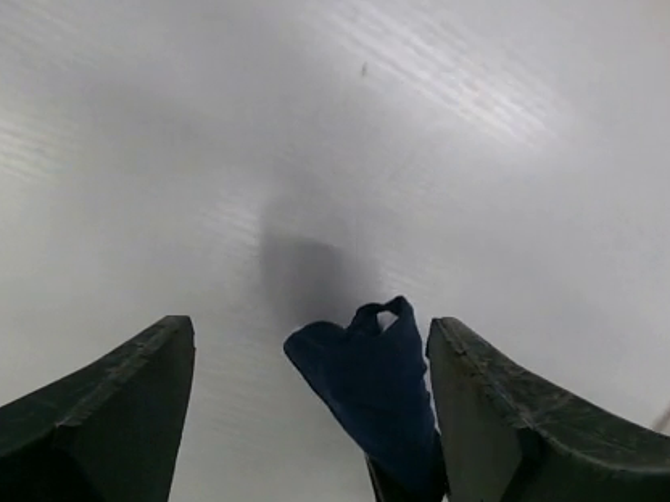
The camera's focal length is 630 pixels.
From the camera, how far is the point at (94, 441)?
approximately 8.5 centimeters
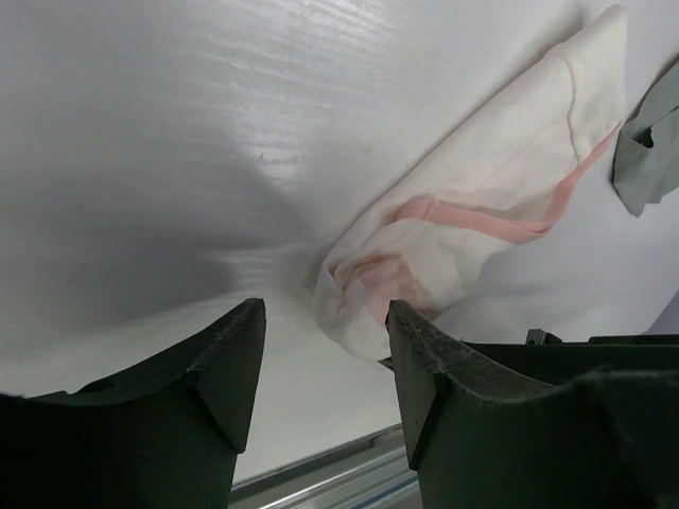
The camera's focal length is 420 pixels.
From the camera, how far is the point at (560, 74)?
approximately 17.6 centimeters
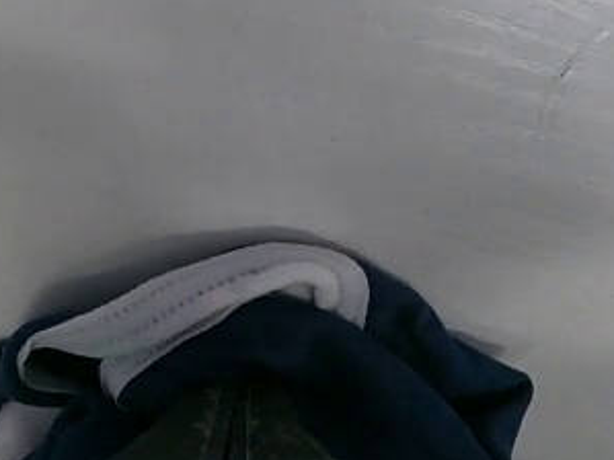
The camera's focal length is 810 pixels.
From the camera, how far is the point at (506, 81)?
approximately 10.6 centimeters
